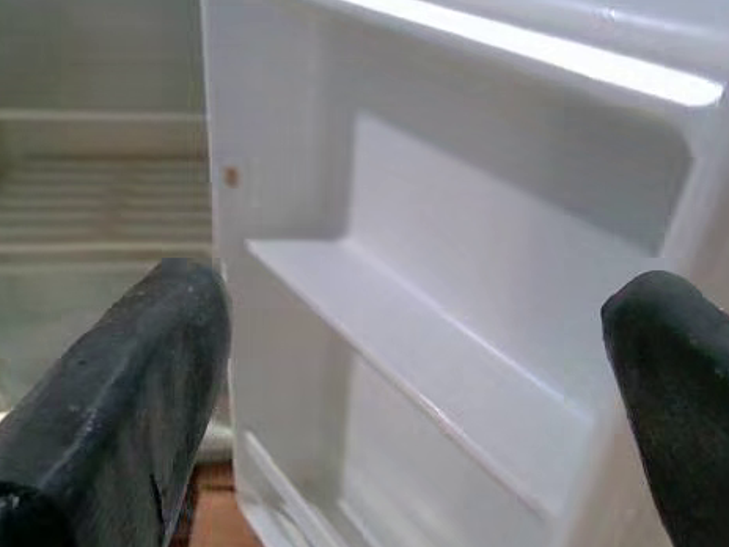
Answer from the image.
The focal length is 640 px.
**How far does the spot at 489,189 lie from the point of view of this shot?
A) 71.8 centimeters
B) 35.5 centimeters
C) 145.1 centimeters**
B)

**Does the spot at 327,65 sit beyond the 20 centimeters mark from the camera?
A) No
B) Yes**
B)

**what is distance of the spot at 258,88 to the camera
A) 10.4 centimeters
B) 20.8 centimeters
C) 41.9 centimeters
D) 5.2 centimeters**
C)

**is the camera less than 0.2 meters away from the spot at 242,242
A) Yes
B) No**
B)

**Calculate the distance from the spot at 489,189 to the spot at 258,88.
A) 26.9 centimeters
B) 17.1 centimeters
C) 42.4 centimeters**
B)

